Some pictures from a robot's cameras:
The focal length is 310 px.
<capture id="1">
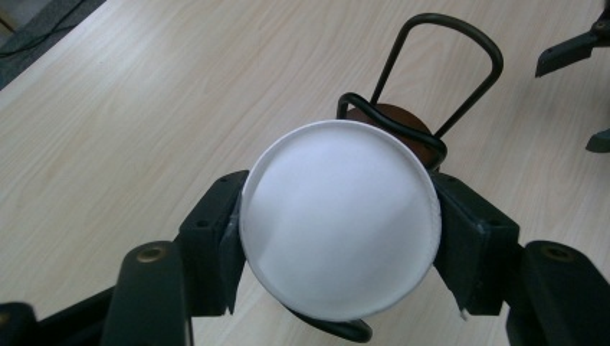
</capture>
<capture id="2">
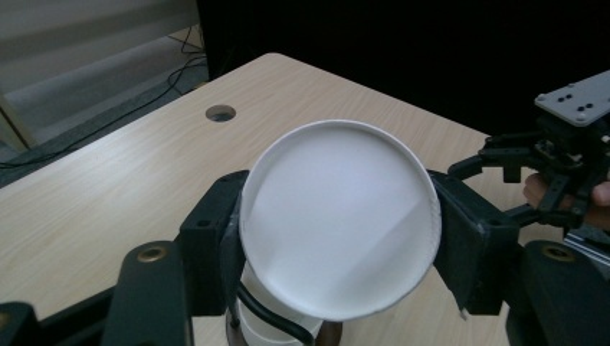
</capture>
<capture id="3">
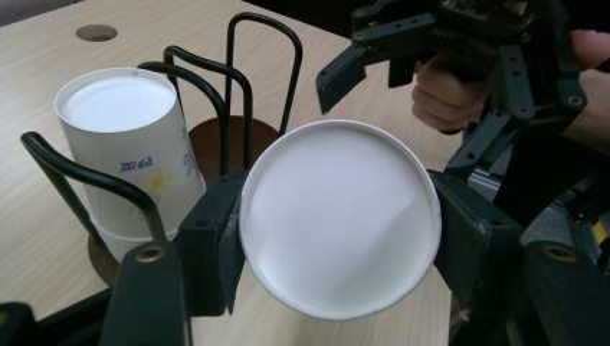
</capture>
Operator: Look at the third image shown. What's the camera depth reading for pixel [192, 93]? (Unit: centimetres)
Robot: 37.6 cm
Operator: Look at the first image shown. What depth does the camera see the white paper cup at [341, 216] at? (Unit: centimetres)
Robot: 8.3 cm
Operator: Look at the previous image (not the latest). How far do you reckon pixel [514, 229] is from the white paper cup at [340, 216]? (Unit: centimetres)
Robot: 4.0 cm
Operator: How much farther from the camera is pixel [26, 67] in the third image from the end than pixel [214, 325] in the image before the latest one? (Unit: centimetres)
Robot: 93.5 cm
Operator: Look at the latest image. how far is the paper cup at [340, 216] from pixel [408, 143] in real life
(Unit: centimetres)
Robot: 33.0 cm
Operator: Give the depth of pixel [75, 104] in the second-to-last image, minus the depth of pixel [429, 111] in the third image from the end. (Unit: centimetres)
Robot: 124.3 cm
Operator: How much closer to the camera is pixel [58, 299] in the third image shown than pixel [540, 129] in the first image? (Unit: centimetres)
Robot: 10.4 cm
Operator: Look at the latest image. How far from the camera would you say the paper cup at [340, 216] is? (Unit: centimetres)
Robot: 8.4 cm
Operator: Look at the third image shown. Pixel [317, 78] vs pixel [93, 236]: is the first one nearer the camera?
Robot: yes
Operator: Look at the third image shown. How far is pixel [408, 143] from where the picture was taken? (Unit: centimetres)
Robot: 38.8 cm
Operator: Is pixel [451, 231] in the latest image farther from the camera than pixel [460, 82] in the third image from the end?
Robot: no
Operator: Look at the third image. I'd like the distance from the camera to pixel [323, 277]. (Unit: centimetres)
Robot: 8.2 cm
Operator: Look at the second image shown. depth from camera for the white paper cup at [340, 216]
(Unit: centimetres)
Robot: 8.6 cm
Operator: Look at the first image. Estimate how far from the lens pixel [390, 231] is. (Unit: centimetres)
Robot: 8.2 cm
